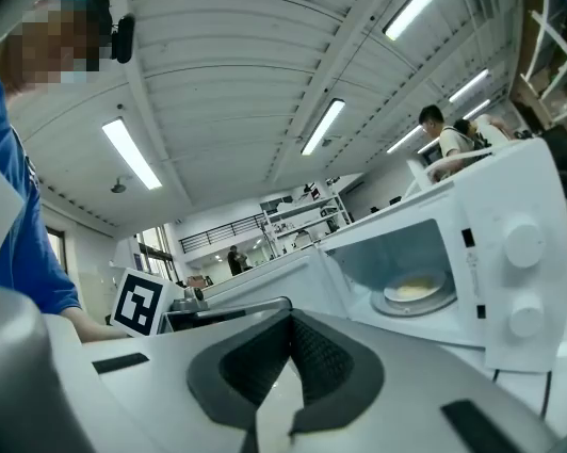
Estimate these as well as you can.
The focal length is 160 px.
Question: How far away does the plate at pixel (414, 292) sit from the point where this was shot?
Answer: 0.28 m

Question: How far away does pixel (270, 160) sit from the point where this was shot?
Answer: 3.23 m

Question: How far away does pixel (347, 252) sit from the point where this was shot?
Answer: 0.43 m

Question: How far away does pixel (182, 179) sit from the point where this was shot?
Answer: 2.58 m

